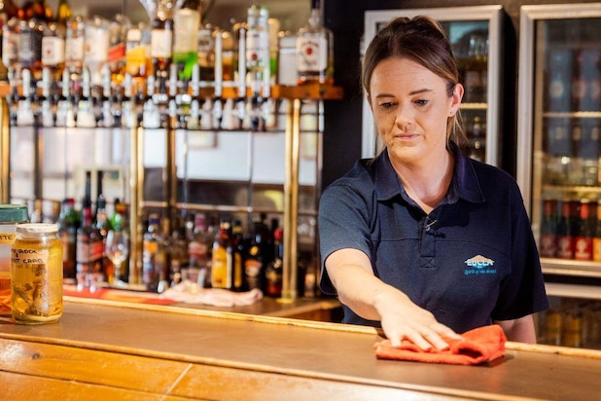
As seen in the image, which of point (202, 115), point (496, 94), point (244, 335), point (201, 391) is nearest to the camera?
point (201, 391)

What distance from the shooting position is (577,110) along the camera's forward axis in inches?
153

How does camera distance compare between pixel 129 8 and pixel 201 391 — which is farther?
pixel 129 8

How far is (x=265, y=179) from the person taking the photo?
4.40 m

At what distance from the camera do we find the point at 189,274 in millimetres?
4241

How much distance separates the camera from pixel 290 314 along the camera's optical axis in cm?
391

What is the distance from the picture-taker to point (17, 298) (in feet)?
5.39

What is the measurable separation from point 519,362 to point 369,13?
2.84m

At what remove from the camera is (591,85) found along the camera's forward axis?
388cm

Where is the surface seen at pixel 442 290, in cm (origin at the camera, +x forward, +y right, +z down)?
(189, 31, 20)

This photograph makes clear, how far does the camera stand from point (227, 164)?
14.7 feet

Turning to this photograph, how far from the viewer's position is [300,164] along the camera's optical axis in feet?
14.3

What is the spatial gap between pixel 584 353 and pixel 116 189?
142 inches

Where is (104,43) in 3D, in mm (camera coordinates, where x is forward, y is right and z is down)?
(4253, -978, -784)

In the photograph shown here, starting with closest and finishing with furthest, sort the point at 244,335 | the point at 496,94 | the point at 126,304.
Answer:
the point at 244,335 < the point at 126,304 < the point at 496,94

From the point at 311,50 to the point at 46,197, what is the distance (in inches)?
74.3

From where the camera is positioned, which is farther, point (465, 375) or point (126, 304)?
point (126, 304)

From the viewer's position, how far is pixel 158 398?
133 cm

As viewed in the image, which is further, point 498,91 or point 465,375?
point 498,91

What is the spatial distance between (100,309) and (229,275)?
91.7 inches

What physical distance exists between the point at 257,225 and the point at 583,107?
1626 mm

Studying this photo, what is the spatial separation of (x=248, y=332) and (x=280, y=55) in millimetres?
2748

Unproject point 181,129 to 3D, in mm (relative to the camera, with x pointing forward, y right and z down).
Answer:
(4569, -636, -377)
